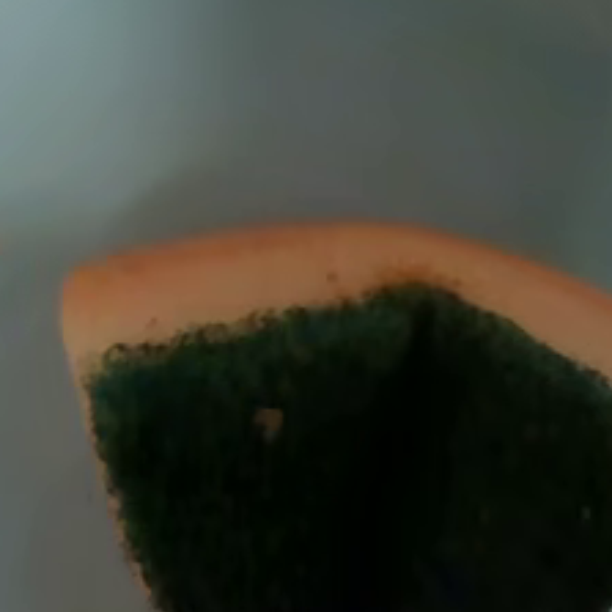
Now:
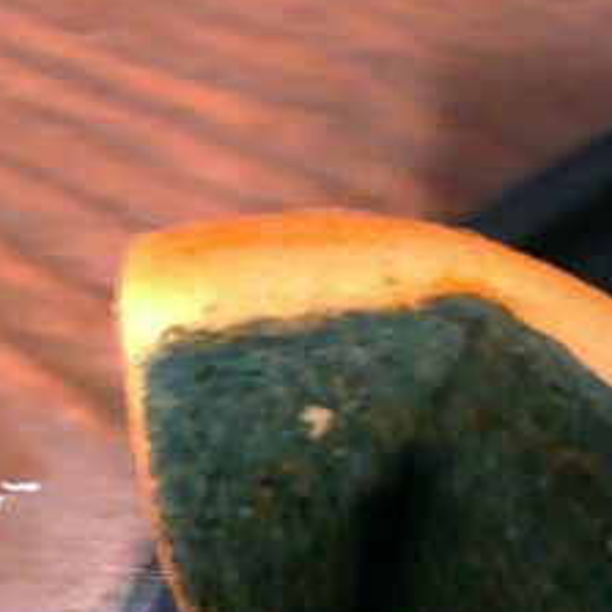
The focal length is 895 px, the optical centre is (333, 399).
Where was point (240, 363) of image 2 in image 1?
moved
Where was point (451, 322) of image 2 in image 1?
moved
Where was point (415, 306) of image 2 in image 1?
moved
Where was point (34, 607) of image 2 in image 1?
out of view
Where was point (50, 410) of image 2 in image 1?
out of view
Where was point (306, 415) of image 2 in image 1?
moved
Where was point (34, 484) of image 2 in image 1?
out of view
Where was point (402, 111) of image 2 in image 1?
out of view
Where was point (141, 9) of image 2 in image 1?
out of view
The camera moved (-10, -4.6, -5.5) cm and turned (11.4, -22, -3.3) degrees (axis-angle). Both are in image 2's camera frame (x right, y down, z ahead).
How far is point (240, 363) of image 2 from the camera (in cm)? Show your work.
In image 1: it moved, so can't triangulate
Depth ≈ 7.3 cm
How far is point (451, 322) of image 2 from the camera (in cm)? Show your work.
In image 1: it moved, so can't triangulate
Depth ≈ 7.6 cm
